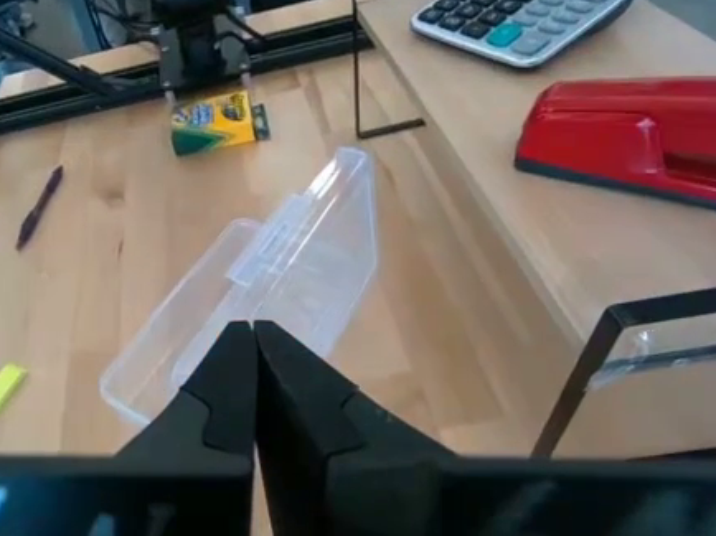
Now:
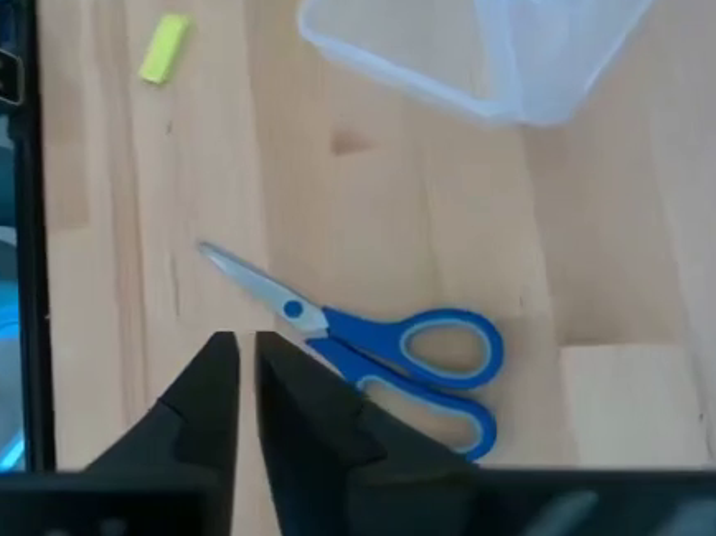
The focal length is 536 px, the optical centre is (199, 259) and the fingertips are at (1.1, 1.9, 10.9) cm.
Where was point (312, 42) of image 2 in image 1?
[108, 402]
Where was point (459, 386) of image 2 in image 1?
out of view
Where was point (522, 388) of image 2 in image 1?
out of view
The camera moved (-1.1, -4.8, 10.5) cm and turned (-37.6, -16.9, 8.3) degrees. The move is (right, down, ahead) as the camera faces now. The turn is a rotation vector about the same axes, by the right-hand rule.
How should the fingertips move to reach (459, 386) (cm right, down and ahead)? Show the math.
Same point in image 1: out of view, so can't triangulate
Depth: about 26.8 cm
Right of the camera = (x - centre x) * depth / focal length = (459 - 199) * 26.8 / 536 = 13.0 cm
Down from the camera = (y - centre y) * depth / focal length = (386 - 259) * 26.8 / 536 = 6.3 cm
Offset = (right, down, depth) - fingertips = (13.0, 6.3, 26.8) - (1.1, 1.9, 10.9) = (11.9, 4.4, 15.9) cm
Between the fingers? no
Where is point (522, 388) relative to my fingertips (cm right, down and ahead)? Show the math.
Same point in image 1: out of view, so can't triangulate
Depth: about 25.9 cm
Right of the camera: about 15.8 cm
Down from the camera: about 6.3 cm
Offset = (right, down, depth) - fingertips = (15.8, 6.3, 25.9) - (1.1, 1.9, 10.9) = (14.7, 4.4, 15.0) cm
Between the fingers? no
